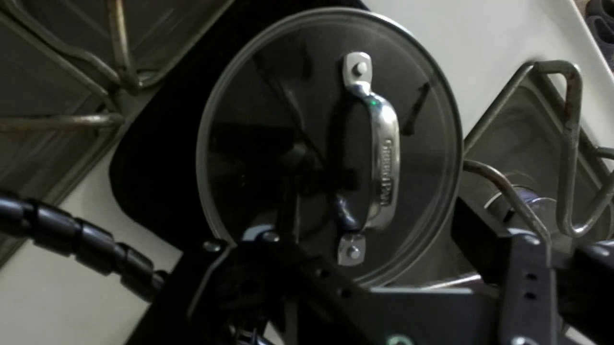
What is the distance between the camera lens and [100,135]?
0.571 ft

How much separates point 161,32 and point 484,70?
0.21 metres

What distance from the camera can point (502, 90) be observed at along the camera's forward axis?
0.26 meters

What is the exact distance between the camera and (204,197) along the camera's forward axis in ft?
0.57

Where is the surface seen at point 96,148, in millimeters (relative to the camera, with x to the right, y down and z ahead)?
(-105, -13, 174)

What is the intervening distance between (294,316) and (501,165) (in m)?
0.25

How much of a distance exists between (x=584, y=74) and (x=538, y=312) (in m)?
0.29

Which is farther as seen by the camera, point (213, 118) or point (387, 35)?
point (387, 35)

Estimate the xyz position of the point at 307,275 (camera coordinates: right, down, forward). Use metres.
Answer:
(-0.001, 0.027, 0.092)

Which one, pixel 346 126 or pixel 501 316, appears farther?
pixel 346 126

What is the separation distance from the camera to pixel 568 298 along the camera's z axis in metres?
0.12

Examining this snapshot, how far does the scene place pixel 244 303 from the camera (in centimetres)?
11.6

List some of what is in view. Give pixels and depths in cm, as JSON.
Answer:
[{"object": "black holder", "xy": [153, 158], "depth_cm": 17.6}, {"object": "lid", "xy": [302, 124], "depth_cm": 18.1}]

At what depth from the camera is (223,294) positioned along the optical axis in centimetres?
11.1

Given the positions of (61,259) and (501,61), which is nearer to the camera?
(61,259)

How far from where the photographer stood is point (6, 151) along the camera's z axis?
163 millimetres

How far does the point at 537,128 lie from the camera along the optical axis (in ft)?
0.95

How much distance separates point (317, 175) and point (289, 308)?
0.315ft
